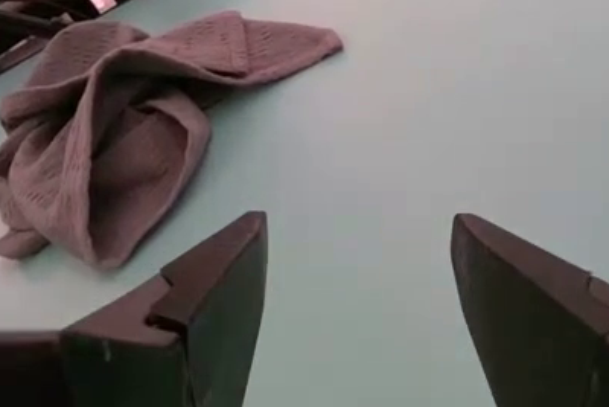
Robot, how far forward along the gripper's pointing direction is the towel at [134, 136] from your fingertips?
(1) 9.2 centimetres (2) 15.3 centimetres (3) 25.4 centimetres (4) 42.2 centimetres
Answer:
(3) 25.4 centimetres
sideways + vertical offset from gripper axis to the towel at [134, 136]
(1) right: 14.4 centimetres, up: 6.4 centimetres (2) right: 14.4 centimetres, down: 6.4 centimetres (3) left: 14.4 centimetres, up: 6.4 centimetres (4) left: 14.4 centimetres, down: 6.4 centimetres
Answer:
(4) left: 14.4 centimetres, down: 6.4 centimetres
